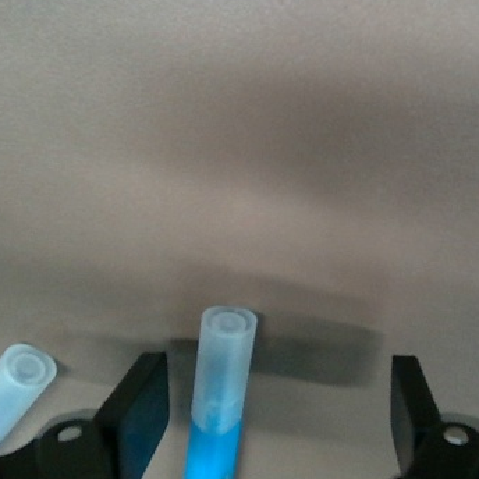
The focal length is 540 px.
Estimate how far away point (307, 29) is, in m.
0.13
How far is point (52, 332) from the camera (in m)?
0.16
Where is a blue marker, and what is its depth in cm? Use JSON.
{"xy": [227, 327], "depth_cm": 14.9}
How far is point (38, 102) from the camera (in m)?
0.14
